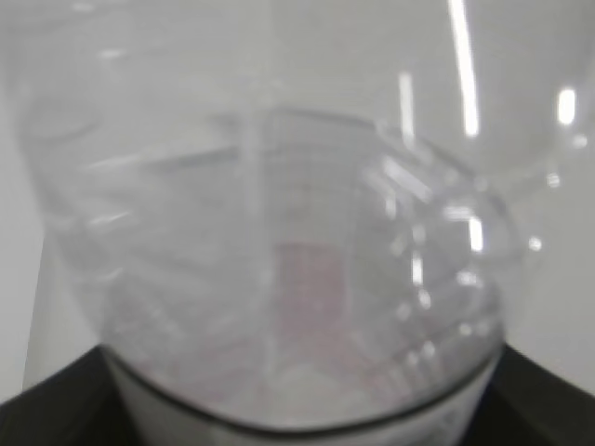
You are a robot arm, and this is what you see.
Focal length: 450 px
Find the real distance, not the image one, between the point at (18, 317) and the point at (555, 325). Report lengths in centimetres. Number only. Answer: 28.5
How far is the point at (18, 363) away from the point at (57, 338)? Report lengths in centimetres. Number only. Answer: 2.6
I'd like the distance from the camera to the point at (27, 350). Report lengths in centimetres. Number only. Answer: 23.0
What is the depth value of the point at (57, 338)? Report lengths in centimetres. Number only. Answer: 24.9
Next: the point at (18, 317) or the point at (69, 303), which is closer to the camera? Answer: point at (18, 317)
closer to camera: the point at (555, 325) or the point at (1, 151)? Answer: point at (1, 151)
